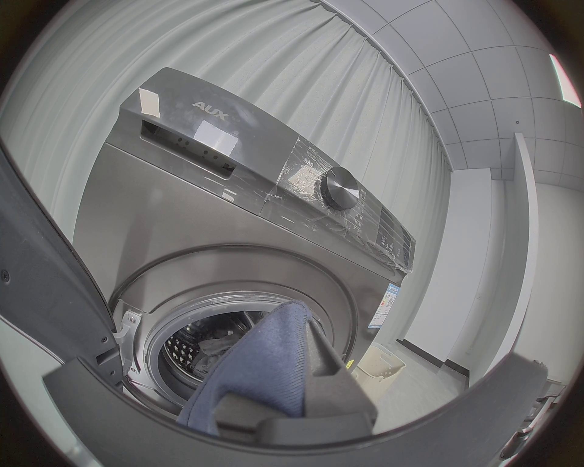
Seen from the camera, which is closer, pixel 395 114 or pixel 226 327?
pixel 226 327

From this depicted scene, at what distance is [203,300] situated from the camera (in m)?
0.168

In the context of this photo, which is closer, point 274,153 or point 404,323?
point 274,153

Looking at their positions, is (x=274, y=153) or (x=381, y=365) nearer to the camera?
(x=274, y=153)

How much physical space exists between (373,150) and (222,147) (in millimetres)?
1119

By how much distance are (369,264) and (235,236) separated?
8.88 inches

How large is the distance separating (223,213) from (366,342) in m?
0.410

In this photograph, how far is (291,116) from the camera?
0.694 metres

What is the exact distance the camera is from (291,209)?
18.8cm

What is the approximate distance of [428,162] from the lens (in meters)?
1.351

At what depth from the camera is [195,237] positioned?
15.4 cm

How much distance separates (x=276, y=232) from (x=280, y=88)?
882mm

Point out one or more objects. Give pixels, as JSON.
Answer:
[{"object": "blue cloth", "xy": [268, 365]}]

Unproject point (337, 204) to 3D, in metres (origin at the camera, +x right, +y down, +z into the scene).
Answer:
(0.058, -0.035, 0.195)

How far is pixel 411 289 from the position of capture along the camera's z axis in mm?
1494

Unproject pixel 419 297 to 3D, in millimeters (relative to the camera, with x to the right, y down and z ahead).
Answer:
(1764, 898, 1705)

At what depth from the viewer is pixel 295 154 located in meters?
0.183

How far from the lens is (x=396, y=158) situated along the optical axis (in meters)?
1.057
